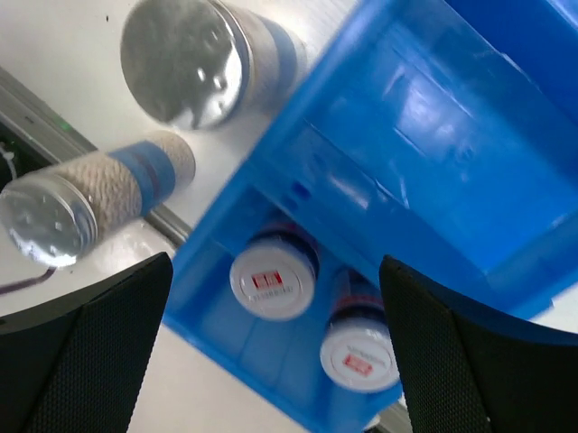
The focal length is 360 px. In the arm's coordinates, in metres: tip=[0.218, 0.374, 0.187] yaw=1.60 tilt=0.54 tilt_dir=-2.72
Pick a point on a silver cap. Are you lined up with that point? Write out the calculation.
Silver cap: pixel (47, 216)
Going straight down, the gripper lands at: (303, 209)
Gap right in the picture ~ -0.143 m
Gap up in the picture ~ -0.003 m
Picture right, in the arm's axes = (cos(yaw), sin(yaw)) = (cos(1.60), sin(1.60)) = (-0.029, 1.000)
Picture up, in the arm's axes = (-sin(yaw), cos(yaw)) = (-1.000, -0.029)
Move = gap right * picture right + gap up * picture up = -0.143 * (-0.029, 1.000) + (-0.003) * (-1.000, -0.029) = (0.007, -0.143) m
Goal = tip + move = (0.218, 0.374) + (0.007, -0.143) = (0.225, 0.231) m
Length of the move = sqrt(0.007**2 + (-0.143)**2) = 0.143 m
Lined up (within 0.02 m)? 0.143 >= 0.02, so no
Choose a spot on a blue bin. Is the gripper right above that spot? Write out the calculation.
Blue bin: pixel (418, 151)
Going straight down, the gripper lands at: (303, 209)
Gap right in the picture ~ 0.073 m
Gap up in the picture ~ 0.018 m
Picture right, in the arm's axes = (cos(yaw), sin(yaw)) = (cos(1.60), sin(1.60)) = (-0.029, 1.000)
Picture up, in the arm's axes = (-sin(yaw), cos(yaw)) = (-1.000, -0.029)
Move = gap right * picture right + gap up * picture up = 0.073 * (-0.029, 1.000) + 0.018 * (-1.000, -0.029) = (-0.020, 0.072) m
Goal = tip + move = (0.218, 0.374) + (-0.020, 0.072) = (0.198, 0.446) m
Length of the move = sqrt((-0.020)**2 + 0.072**2) = 0.075 m
Lined up (within 0.02 m)? 0.075 >= 0.02, so no
